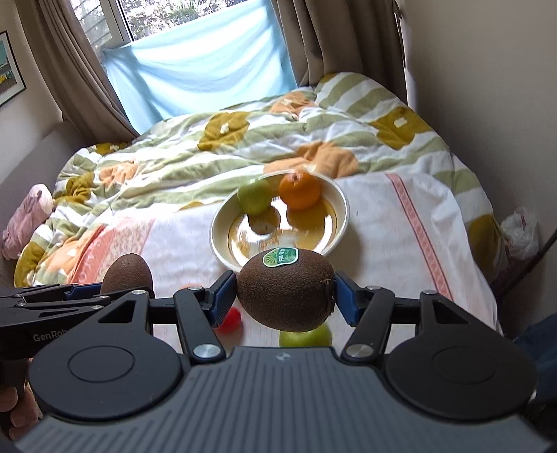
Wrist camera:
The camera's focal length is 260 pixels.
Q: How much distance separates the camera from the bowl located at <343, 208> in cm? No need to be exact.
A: 34 centimeters
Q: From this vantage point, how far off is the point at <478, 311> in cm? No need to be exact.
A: 20 centimeters
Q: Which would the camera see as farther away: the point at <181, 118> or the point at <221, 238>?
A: The point at <181, 118>
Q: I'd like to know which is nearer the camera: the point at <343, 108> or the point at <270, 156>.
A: The point at <270, 156>
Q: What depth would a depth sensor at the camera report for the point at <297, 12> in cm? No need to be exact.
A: 92 centimeters
